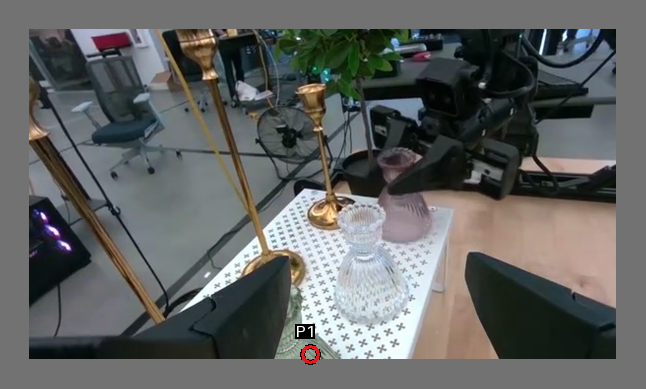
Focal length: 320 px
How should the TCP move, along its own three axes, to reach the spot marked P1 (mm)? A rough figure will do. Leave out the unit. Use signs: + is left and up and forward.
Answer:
[+34, -101, +63]
